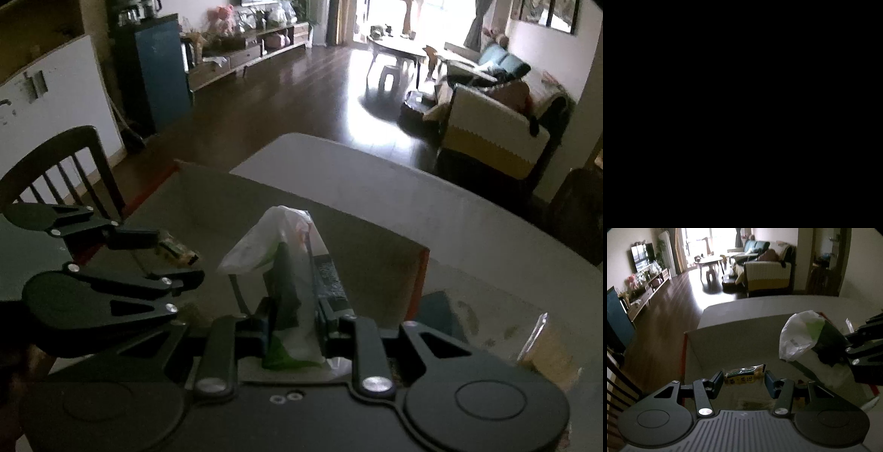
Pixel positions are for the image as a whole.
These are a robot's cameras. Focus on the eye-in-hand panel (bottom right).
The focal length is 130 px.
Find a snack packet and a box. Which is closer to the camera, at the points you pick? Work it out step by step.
Snack packet: at (744, 376), depth ~ 14.5 cm
Box: at (738, 333), depth ~ 23.5 cm
Comparison: 14.5 < 23.5
Closer: snack packet
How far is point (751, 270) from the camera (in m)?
1.569
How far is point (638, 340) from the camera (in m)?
1.448
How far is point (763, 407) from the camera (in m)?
0.197
